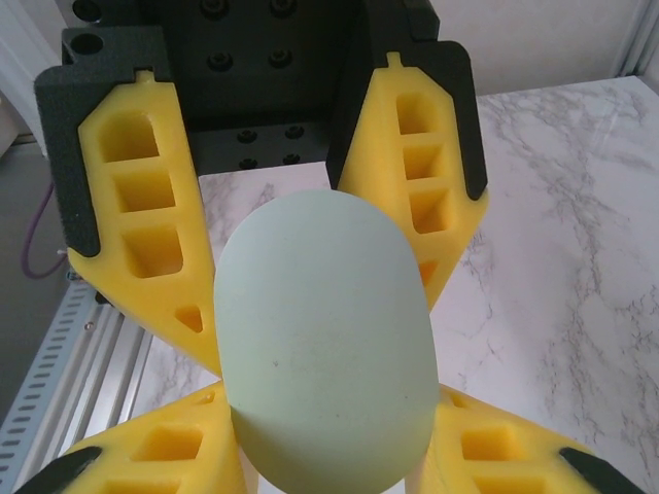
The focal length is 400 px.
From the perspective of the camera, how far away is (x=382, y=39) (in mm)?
102

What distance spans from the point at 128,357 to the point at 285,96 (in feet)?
1.30

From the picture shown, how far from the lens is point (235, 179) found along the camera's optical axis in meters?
0.60

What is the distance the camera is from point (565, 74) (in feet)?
2.32

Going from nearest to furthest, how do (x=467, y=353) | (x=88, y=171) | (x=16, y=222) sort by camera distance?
(x=88, y=171) → (x=467, y=353) → (x=16, y=222)

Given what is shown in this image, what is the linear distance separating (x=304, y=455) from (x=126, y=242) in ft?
0.19

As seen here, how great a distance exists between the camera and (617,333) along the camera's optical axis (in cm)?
37.0

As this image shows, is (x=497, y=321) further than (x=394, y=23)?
Yes

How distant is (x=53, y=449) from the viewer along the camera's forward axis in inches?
14.60

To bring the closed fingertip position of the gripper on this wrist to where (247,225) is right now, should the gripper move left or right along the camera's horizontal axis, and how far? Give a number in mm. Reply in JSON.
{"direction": "left", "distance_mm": 17}

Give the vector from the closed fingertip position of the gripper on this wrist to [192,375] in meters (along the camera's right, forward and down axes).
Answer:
(-0.140, 0.306, 0.092)

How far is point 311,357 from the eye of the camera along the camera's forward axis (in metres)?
0.07

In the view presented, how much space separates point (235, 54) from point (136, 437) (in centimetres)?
9.9

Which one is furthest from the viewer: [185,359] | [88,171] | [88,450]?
[185,359]

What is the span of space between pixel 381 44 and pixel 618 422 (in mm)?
366

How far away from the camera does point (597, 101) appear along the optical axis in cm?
61.4

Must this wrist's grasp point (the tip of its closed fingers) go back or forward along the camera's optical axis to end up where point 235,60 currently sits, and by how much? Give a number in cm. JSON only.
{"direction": "forward", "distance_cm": 2.1}

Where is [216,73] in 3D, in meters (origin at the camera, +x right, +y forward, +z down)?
(-0.034, 0.117, -0.051)

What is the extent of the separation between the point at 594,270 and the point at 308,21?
427 mm

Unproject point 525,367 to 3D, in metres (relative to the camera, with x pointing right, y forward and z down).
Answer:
(0.176, 0.362, 0.110)

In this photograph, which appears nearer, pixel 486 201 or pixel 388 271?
pixel 388 271

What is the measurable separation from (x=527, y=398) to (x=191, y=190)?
13.93 inches

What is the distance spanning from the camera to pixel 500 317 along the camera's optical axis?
0.40 m

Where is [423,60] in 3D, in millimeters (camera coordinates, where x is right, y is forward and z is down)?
(24, 103, -48)

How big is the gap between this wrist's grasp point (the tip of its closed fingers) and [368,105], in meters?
0.07

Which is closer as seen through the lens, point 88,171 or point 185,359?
point 88,171

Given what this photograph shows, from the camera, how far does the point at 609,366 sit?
352 millimetres
